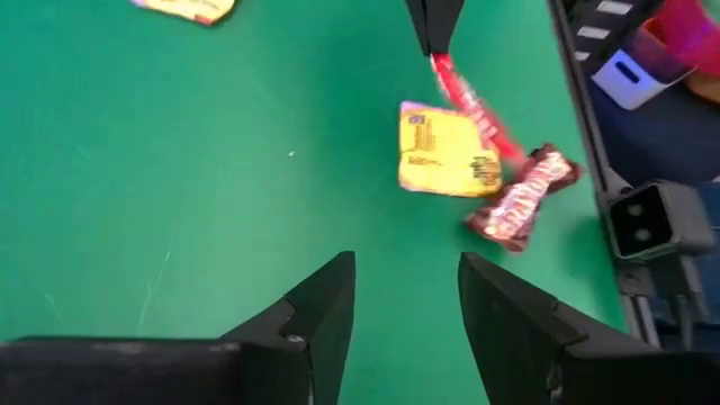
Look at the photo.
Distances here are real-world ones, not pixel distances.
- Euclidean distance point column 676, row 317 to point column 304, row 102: 284 mm.
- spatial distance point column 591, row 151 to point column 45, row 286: 391 mm.
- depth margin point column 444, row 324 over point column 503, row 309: 149 mm.
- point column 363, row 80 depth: 300 mm.
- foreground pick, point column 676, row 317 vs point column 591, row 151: Point column 676, row 317.
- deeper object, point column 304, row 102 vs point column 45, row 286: Point column 304, row 102.
